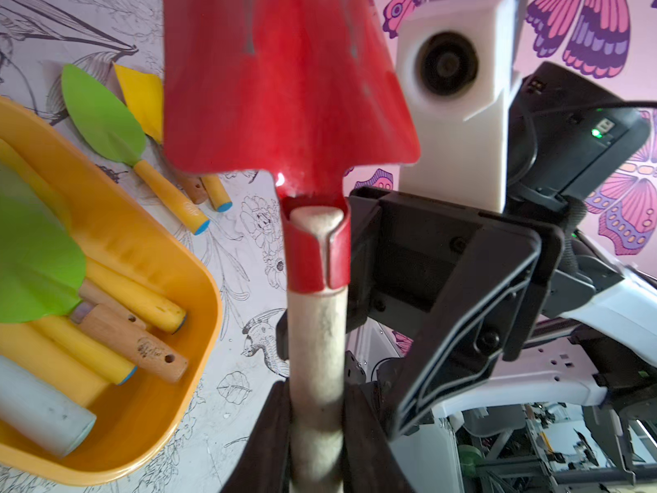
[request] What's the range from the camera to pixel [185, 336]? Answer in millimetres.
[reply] 257 mm.
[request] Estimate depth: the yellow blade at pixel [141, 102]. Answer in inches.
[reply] 13.7 in.
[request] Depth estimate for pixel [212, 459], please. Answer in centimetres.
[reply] 26.8 cm.
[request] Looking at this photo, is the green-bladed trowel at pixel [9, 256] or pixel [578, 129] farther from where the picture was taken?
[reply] The green-bladed trowel at pixel [9, 256].
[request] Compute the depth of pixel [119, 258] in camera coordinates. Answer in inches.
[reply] 10.0 in.
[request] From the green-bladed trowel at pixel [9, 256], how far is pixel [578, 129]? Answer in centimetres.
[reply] 35.0 cm.
